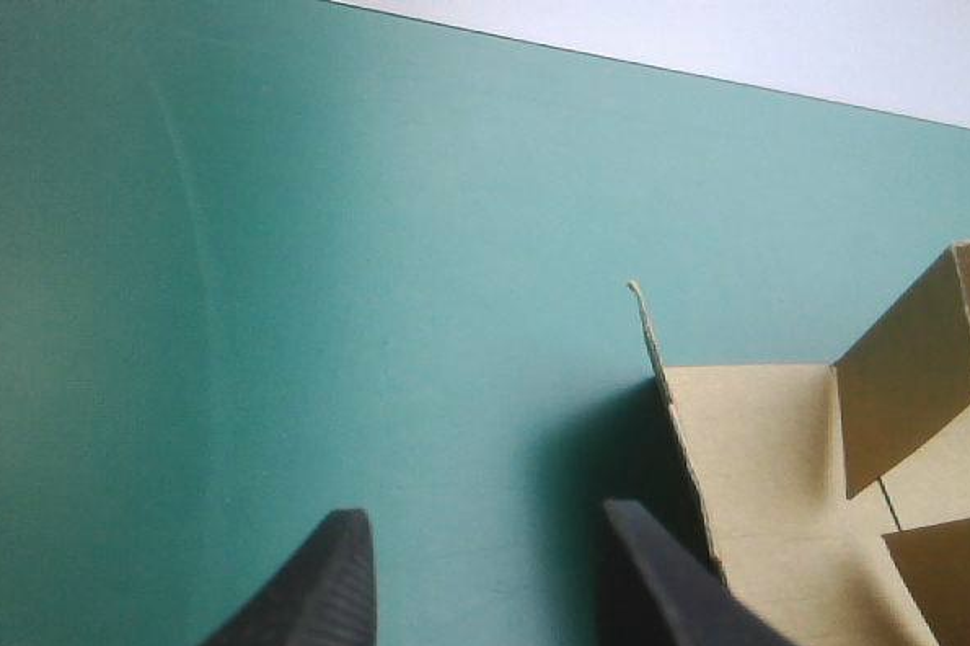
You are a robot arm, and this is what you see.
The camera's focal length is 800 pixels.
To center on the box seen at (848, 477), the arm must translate right.
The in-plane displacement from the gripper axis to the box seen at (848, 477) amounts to 167 millimetres to the right and 110 millimetres down.
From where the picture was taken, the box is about 365 millimetres away.
